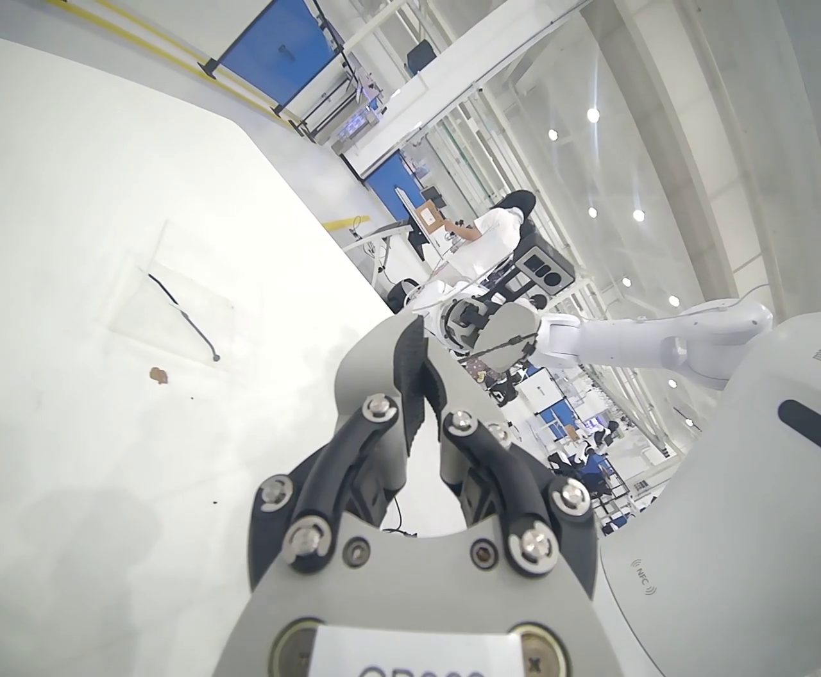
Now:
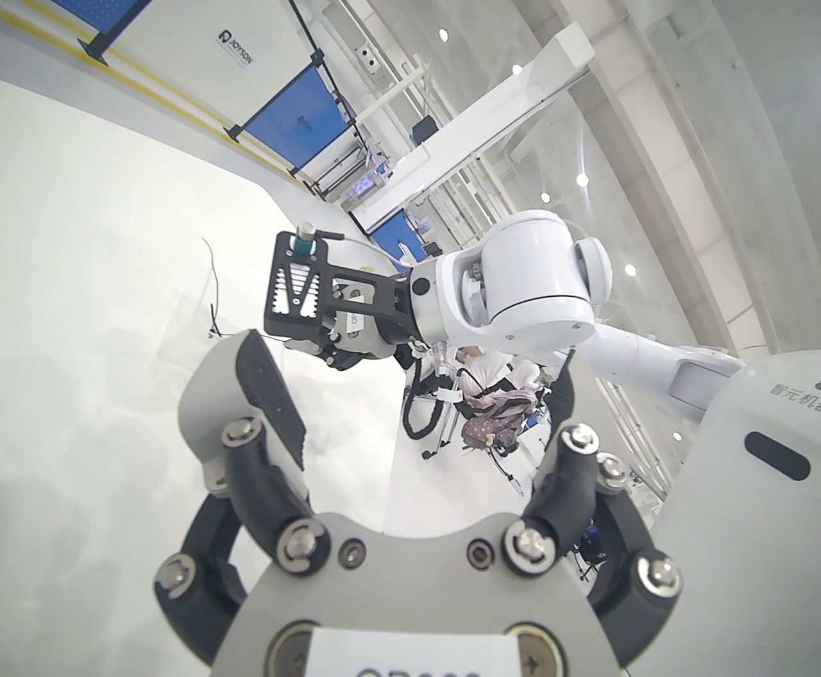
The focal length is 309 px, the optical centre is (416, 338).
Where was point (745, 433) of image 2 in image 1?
[779, 401]
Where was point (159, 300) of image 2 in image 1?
[110, 264]
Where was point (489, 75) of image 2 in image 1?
out of view
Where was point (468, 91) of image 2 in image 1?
[469, 11]
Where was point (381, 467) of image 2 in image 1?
hidden
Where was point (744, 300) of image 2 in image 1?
[754, 249]
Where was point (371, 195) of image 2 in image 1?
[363, 134]
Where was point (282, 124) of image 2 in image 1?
[262, 55]
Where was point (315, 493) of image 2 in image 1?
hidden
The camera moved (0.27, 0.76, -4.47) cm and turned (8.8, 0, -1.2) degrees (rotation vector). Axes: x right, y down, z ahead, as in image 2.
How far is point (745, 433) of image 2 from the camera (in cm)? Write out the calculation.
Same point in image 1: (779, 401)
Lens distortion: too large to triangulate
Estimated depth ≈ 30.9 cm
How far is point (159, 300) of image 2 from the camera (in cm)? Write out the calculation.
Same point in image 1: (110, 264)
Lens distortion: too large to triangulate
Estimated depth ≈ 27.8 cm
